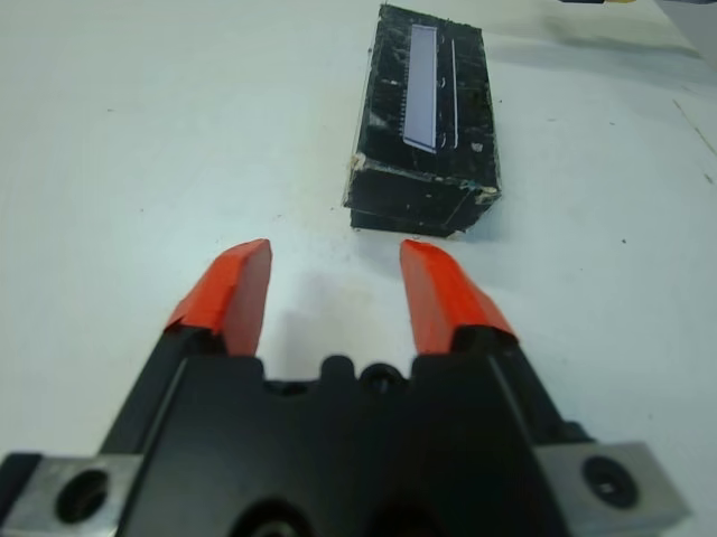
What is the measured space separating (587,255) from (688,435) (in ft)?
0.249

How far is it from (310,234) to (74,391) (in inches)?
4.33

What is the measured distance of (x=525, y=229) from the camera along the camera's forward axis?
15.7cm

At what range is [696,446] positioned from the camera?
11.0 cm

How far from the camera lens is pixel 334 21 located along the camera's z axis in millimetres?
259

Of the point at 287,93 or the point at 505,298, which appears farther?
the point at 287,93

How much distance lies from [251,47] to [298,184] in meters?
0.142

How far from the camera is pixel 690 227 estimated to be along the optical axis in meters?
0.157

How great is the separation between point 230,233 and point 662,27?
0.390m

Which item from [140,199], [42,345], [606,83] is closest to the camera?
[42,345]

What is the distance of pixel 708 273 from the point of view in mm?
144

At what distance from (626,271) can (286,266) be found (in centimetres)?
14.8

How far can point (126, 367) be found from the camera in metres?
0.126

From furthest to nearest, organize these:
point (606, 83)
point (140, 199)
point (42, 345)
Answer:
point (606, 83), point (140, 199), point (42, 345)

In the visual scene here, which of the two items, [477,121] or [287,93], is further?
[287,93]

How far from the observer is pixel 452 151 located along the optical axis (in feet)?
0.403

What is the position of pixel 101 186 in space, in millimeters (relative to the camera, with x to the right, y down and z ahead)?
(-122, -50, 173)

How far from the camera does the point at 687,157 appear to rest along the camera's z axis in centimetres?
18.2

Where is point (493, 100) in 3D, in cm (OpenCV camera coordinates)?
(9.6, -11.3, 20.8)

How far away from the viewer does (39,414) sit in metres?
0.118

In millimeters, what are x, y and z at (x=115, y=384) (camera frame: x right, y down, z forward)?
(-82, 37, 123)

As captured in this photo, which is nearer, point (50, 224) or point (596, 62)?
point (50, 224)

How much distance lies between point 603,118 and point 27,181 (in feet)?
1.076
